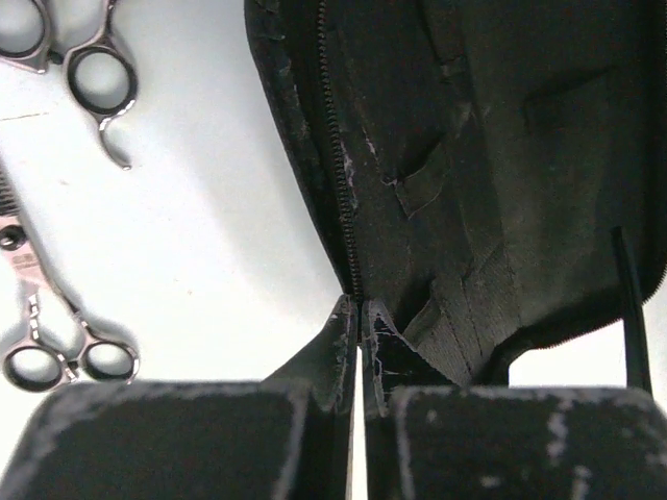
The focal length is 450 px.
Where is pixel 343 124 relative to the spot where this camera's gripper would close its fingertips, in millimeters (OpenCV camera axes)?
(-6, -68, 24)

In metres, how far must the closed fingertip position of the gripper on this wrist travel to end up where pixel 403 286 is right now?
0.048

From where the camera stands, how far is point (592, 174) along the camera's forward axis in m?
0.217

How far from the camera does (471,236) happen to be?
8.33 inches

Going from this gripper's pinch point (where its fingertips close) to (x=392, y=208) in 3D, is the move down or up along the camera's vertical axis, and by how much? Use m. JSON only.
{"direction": "up", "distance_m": 0.036}

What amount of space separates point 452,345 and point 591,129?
125 mm

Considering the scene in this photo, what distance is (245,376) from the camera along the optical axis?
0.764 feet

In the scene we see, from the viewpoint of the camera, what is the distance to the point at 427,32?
0.586 feet

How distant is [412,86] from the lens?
0.599ft

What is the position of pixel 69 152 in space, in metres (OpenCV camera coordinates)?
(-0.102, -0.038, 0.180)

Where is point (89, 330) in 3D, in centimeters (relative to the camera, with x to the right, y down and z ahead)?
(-10.8, 3.6, 20.7)

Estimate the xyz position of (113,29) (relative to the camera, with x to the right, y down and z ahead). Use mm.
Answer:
(-79, -79, 166)

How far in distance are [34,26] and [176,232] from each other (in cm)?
8.7

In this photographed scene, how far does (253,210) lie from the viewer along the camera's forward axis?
0.201 meters

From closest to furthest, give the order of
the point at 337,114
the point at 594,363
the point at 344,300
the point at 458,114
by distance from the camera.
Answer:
the point at 344,300 → the point at 337,114 → the point at 458,114 → the point at 594,363

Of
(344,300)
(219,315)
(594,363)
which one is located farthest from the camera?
(594,363)

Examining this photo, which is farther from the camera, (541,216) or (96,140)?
(541,216)

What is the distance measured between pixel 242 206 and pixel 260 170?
18mm

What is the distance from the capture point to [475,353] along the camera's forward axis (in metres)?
0.227

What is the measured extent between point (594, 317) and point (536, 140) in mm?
113

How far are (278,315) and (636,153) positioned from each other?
19.9cm

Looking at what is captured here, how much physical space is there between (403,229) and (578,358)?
170 millimetres

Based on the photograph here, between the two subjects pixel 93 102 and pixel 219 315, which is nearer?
pixel 93 102

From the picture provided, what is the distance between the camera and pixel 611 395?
0.033m

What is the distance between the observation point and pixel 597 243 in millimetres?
230

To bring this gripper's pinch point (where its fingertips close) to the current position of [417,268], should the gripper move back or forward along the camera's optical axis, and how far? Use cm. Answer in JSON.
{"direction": "forward", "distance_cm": 4.8}

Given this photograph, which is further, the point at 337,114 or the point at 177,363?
the point at 177,363
